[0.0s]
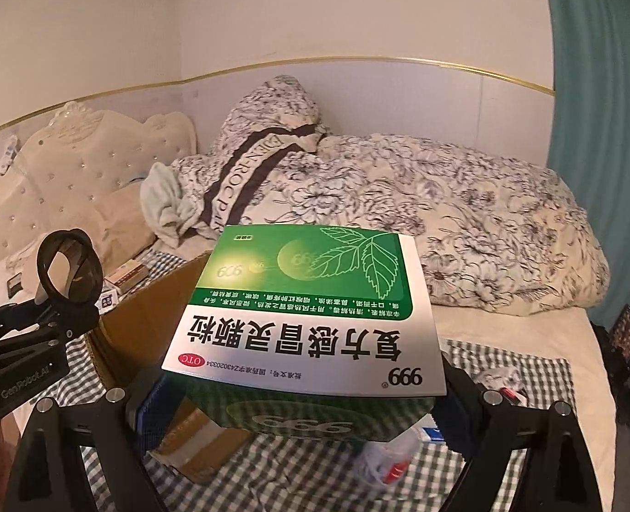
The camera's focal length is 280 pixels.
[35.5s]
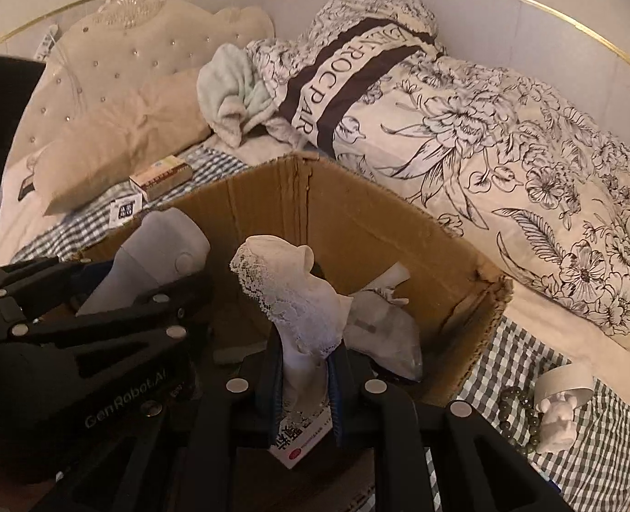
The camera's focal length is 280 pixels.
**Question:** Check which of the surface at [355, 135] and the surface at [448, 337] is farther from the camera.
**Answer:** surface at [355, 135]

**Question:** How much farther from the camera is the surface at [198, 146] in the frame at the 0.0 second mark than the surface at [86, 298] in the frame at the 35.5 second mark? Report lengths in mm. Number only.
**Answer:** 1568

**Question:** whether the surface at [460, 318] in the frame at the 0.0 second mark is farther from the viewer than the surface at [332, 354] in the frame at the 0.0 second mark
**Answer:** Yes

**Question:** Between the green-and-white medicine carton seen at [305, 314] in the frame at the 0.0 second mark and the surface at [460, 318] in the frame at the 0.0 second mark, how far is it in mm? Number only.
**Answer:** 529

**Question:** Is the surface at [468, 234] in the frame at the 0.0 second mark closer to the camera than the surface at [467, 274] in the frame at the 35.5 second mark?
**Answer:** No

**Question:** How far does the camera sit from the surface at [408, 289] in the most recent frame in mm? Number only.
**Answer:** 239

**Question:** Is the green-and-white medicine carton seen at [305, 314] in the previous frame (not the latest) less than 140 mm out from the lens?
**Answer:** Yes

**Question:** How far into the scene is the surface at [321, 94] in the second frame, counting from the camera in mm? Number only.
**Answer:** 402

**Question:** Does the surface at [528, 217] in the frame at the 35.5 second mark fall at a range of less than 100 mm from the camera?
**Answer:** No

